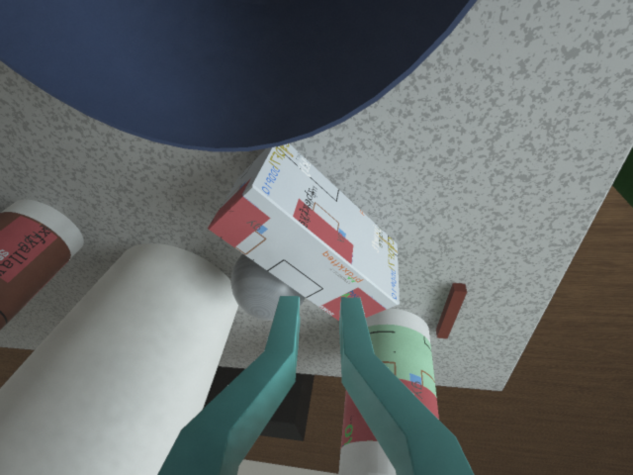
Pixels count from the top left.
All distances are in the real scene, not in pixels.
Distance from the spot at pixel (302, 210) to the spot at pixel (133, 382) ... 13.7 centimetres
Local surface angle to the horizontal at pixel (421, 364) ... 90 degrees
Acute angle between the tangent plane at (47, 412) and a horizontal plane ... 88 degrees
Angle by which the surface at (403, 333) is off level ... 90 degrees
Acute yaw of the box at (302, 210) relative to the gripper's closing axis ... 43 degrees
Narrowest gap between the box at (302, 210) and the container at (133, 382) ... 8.5 centimetres
